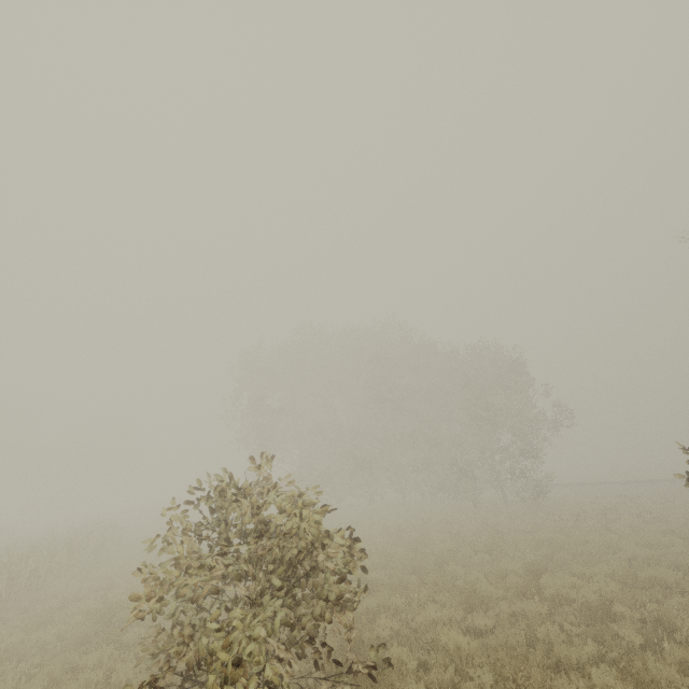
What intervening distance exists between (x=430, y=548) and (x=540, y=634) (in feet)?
27.9

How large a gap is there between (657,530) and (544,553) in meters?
6.35

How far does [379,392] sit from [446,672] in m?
21.8

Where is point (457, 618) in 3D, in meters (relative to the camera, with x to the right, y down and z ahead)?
(2.45, 5.97, 7.50)

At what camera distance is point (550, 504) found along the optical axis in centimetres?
2434

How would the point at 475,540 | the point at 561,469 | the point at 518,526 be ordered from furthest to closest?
the point at 561,469
the point at 518,526
the point at 475,540

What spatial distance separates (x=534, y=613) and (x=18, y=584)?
1631cm

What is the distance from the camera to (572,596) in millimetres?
8133

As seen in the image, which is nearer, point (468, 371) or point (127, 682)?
point (127, 682)

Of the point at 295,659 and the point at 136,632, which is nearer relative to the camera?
the point at 295,659

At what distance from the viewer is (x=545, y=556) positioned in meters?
12.1

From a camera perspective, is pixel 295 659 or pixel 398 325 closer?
pixel 295 659

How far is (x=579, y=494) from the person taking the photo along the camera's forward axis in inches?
1050

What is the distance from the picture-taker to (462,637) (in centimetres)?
626

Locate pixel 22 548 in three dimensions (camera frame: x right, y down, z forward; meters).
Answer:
(-16.91, 10.70, 18.06)

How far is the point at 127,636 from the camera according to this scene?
7.98 meters

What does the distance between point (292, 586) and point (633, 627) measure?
707 cm

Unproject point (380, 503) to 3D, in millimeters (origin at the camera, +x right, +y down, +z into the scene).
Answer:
(3288, 14476, 31406)

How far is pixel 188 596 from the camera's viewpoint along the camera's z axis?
5289 millimetres

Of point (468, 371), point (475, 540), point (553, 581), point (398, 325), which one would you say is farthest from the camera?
point (398, 325)
